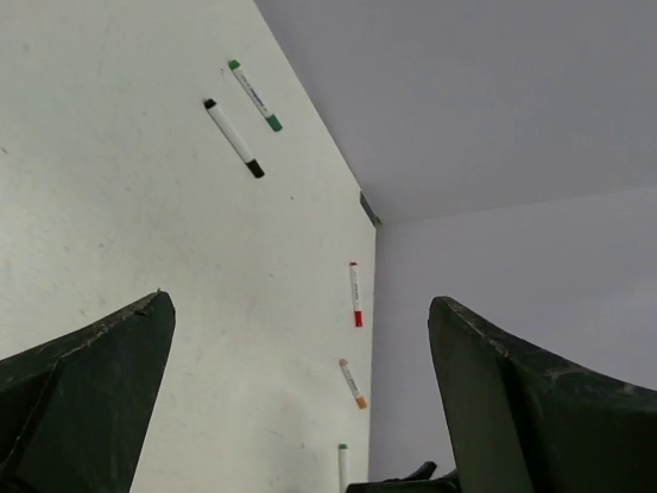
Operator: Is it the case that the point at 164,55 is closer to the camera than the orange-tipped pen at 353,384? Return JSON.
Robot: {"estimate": true}
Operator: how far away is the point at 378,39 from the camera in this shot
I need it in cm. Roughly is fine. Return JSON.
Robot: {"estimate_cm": 70}
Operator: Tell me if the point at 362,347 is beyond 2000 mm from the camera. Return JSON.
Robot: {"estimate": false}
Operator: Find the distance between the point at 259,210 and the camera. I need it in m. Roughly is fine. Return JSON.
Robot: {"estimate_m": 0.60}
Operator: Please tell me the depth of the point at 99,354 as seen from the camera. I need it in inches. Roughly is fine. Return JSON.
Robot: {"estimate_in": 4}
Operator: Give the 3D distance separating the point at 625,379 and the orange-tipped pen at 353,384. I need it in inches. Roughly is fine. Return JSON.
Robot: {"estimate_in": 18}
